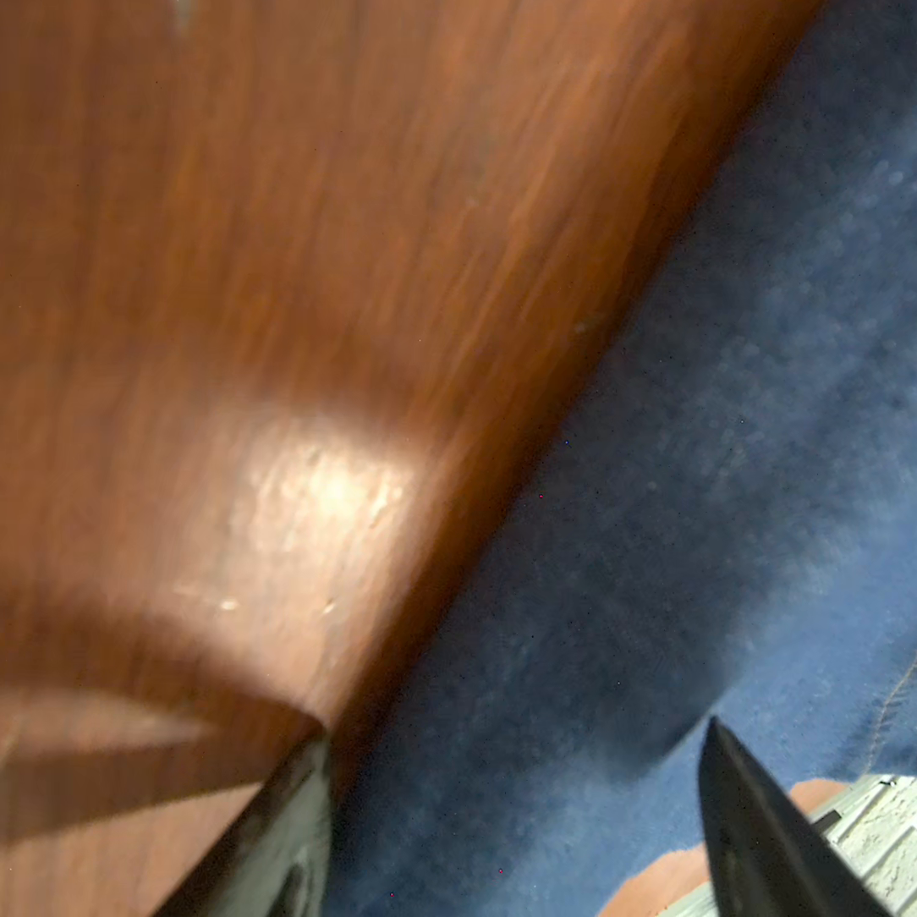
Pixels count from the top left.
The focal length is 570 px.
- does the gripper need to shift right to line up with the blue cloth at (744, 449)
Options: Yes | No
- Yes
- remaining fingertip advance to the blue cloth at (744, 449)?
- 8 mm
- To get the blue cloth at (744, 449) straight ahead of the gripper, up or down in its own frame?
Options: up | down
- up
